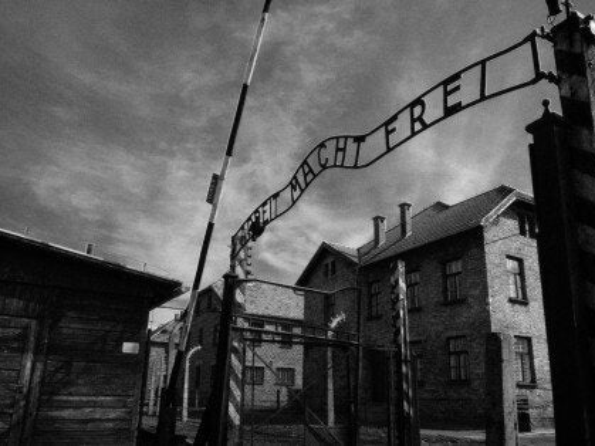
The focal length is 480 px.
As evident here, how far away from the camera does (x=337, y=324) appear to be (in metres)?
22.5

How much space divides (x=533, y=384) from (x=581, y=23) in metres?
18.2

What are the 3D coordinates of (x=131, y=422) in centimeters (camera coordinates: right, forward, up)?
(-320, 939, -385)

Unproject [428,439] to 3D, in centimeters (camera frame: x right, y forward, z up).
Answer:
(363, 1326, -600)

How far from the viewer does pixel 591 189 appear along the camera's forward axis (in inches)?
92.1

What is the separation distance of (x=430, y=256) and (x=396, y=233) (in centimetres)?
491

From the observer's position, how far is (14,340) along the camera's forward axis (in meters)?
8.70

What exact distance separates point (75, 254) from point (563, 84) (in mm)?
8610

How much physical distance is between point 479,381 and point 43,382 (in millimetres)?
14488

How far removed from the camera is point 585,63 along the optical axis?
8.53ft

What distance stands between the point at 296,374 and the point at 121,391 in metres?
24.6

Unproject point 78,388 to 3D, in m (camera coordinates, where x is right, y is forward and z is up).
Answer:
(-4.05, 9.05, -3.07)

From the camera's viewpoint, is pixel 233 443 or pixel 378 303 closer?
pixel 233 443

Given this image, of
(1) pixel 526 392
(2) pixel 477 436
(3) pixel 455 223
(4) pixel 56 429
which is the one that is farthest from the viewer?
(3) pixel 455 223

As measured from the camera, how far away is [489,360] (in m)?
7.65

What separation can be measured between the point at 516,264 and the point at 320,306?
11842mm

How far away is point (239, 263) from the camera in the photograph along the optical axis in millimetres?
10316

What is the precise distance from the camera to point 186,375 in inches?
906

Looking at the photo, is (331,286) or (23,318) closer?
(23,318)

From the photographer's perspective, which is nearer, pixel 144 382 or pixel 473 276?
pixel 144 382

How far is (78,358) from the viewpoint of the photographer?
9.15 m

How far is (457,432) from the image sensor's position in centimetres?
1573

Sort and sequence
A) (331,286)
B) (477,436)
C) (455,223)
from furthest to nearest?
1. (331,286)
2. (455,223)
3. (477,436)
